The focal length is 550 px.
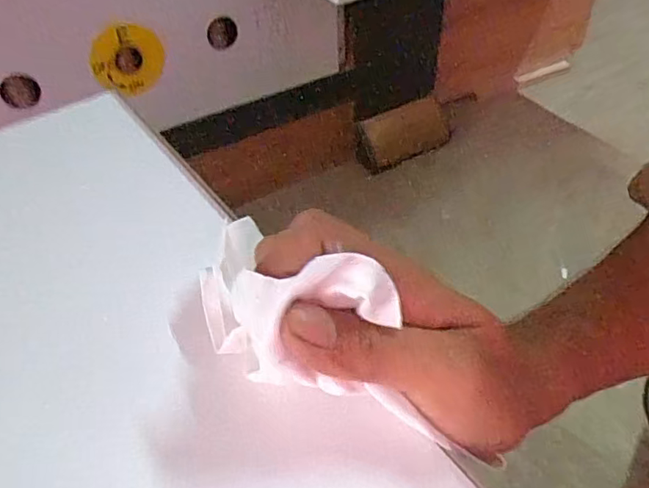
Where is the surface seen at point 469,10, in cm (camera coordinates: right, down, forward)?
(29.0, -46.7, 109.1)

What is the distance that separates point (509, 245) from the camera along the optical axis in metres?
0.929

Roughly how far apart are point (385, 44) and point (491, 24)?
0.912 feet

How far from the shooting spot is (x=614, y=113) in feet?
3.837

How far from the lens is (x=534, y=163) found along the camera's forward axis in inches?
41.54

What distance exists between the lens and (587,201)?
98.4cm

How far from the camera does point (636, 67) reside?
50.04 inches

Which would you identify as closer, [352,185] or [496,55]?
[352,185]

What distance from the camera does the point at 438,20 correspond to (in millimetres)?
1079

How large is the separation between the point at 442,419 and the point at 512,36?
3.929ft

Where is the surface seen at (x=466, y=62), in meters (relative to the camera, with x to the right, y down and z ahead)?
(0.316, -0.402, 1.211)

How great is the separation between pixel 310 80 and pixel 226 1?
0.645 feet

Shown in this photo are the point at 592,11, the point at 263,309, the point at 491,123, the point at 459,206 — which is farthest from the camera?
the point at 592,11

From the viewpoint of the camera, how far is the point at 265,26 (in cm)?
88.2

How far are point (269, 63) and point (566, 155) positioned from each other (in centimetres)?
60.5

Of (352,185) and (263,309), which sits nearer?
(263,309)

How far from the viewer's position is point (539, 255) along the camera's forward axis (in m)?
0.917

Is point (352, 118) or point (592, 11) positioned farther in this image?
point (592, 11)

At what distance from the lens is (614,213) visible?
0.960m

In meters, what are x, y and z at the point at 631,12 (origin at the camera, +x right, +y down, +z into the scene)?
(0.741, -0.557, 1.314)

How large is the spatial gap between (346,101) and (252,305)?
91.4 cm

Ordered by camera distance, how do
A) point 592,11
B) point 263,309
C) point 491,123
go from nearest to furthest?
point 263,309 → point 491,123 → point 592,11

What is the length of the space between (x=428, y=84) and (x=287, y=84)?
0.343 meters
